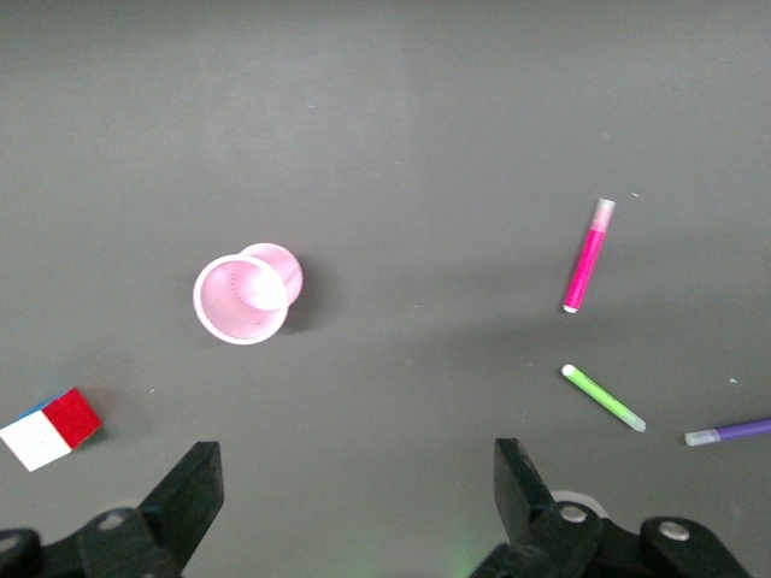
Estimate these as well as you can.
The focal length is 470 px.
Query: On the horizontal interval spanning the centers of the cup @ <245, 292> and the pink marker @ <593, 243>, which end, right or left, is the pink marker @ <593, 243> at?
Result: Right
Query: When the pink marker @ <593, 243> is pulled away from the cup @ <245, 292>, which side of the pink marker @ <593, 243> goes first, right or left?
Result: Right
